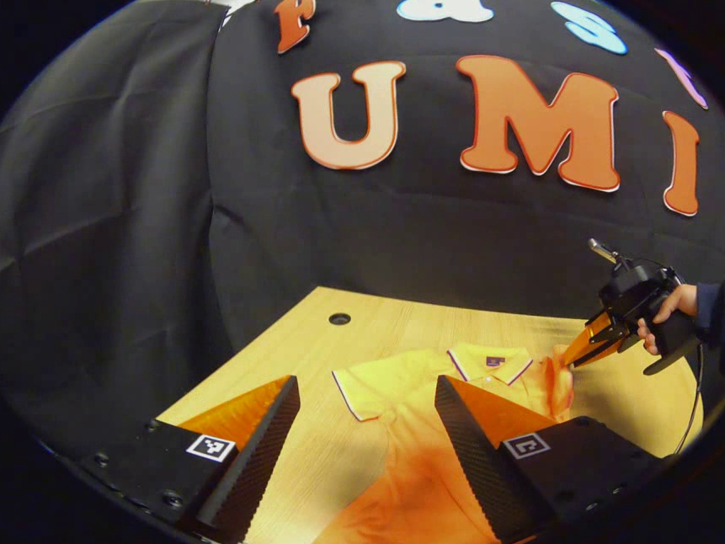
Looking at this photo, would you say the surface at (420, 285) is nearer to the camera than the surface at (575, 274)?
No.
Find which of the surface at (347, 428) and the surface at (353, 321) lies farther from the camera.
surface at (353, 321)
quick check: the surface at (339, 178) or the surface at (411, 157) closer to cam?
surface at (411, 157)
i need the depth for the surface at (157, 205)
Measure in mm.
615
